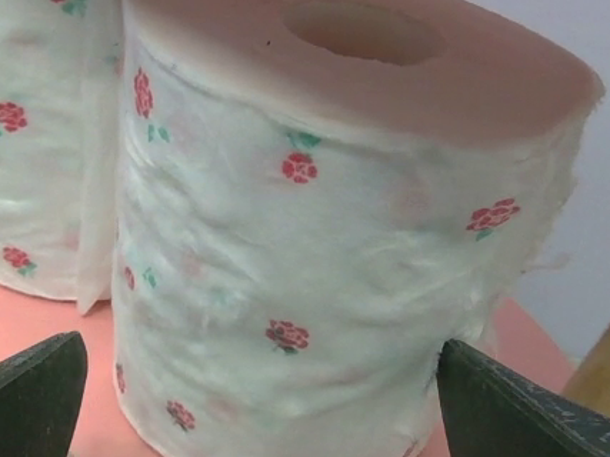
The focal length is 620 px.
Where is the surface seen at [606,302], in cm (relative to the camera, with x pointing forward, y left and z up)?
(51.6, -25.0, -6.2)

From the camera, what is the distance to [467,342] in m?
0.15

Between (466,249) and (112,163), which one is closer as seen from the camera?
(466,249)

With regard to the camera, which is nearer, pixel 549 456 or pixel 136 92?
pixel 549 456

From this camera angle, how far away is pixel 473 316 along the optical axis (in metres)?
0.14

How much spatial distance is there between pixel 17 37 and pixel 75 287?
0.08 m

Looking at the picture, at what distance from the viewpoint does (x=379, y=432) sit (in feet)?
0.52

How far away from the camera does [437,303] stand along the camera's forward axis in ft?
0.44

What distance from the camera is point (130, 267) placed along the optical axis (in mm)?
150

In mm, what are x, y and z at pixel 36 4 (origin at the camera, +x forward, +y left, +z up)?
(144, 62, 51)

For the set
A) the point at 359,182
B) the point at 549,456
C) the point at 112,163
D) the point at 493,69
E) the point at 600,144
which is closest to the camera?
the point at 549,456

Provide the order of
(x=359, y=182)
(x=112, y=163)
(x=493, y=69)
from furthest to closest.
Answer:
1. (x=112, y=163)
2. (x=493, y=69)
3. (x=359, y=182)

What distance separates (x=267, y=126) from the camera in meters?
0.11

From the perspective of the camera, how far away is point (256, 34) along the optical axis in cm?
12.8

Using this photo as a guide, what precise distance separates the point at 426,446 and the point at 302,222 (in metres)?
0.11

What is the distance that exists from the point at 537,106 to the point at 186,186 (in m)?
0.07

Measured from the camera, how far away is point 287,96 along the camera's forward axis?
11.3 cm

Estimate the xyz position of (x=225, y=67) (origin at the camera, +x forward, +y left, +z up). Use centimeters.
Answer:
(11.6, 1.5, 3.0)

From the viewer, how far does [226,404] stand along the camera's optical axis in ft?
0.49

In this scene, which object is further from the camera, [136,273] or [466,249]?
[136,273]

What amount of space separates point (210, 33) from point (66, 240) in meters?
0.09

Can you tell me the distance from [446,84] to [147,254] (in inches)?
2.96

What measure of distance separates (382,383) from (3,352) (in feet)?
0.40
